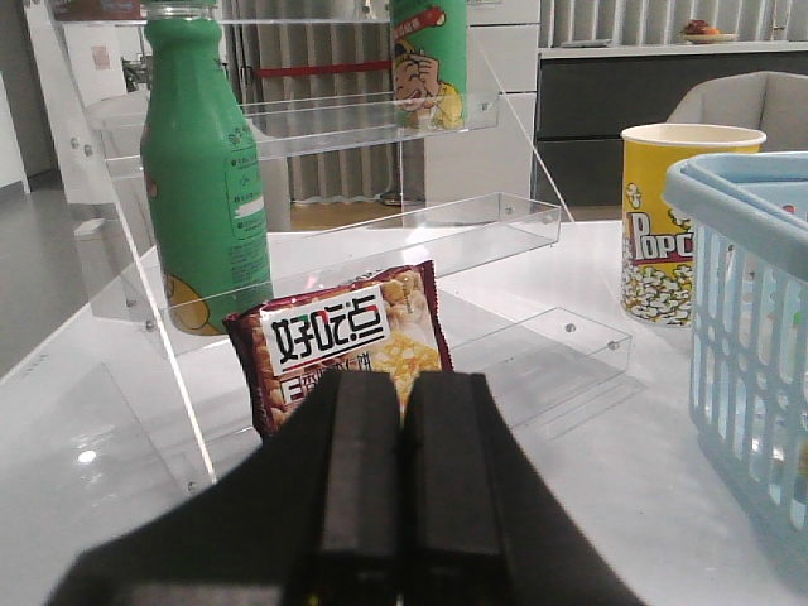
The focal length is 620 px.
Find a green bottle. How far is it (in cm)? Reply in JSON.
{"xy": [197, 144], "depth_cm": 34.0}
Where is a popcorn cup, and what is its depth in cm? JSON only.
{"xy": [658, 234], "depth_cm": 56.9}
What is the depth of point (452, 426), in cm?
9.4
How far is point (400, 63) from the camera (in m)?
0.525
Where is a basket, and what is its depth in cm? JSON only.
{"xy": [745, 201], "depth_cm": 31.1}
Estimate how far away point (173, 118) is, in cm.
34.1
